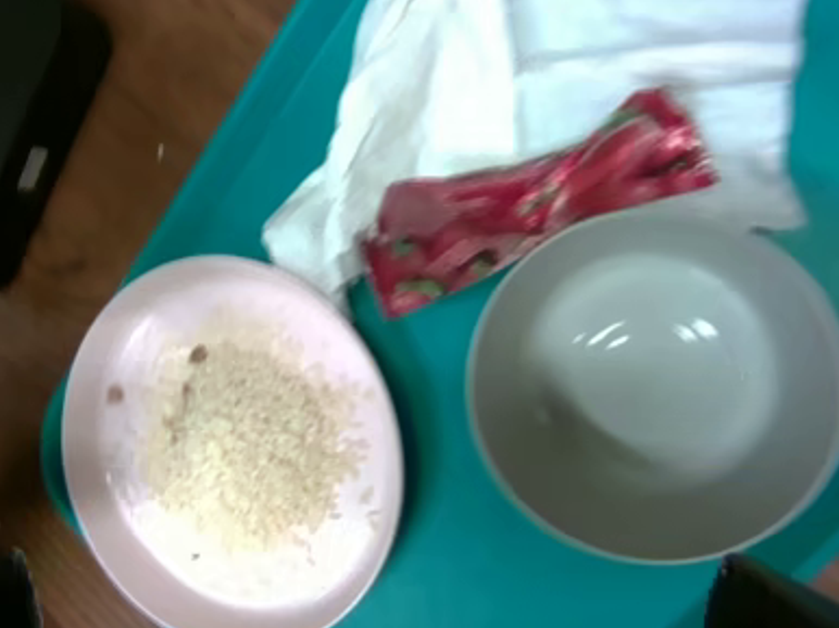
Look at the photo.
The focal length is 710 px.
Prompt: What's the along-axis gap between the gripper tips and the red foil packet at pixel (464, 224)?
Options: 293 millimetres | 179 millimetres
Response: 179 millimetres

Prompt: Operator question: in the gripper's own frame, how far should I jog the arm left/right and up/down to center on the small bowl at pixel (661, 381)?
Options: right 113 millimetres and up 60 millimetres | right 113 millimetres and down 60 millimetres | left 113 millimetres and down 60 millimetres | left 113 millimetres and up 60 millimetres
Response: right 113 millimetres and down 60 millimetres

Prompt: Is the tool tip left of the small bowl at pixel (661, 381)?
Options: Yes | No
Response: Yes

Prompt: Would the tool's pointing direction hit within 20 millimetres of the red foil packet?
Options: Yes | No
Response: No

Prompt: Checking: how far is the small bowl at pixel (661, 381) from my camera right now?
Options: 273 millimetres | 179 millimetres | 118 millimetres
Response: 273 millimetres

